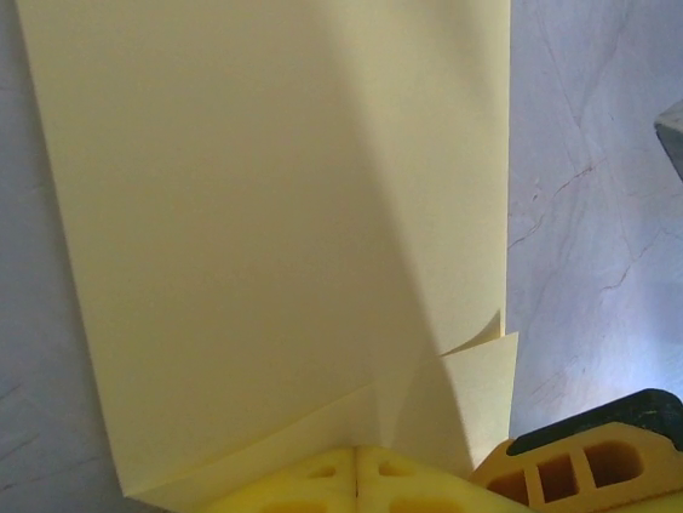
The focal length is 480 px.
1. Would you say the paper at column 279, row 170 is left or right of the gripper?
Left
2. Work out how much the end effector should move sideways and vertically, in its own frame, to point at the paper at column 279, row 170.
Left: 1.3 centimetres, up: 5.6 centimetres
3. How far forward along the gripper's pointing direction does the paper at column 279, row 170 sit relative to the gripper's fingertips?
About 1.1 centimetres
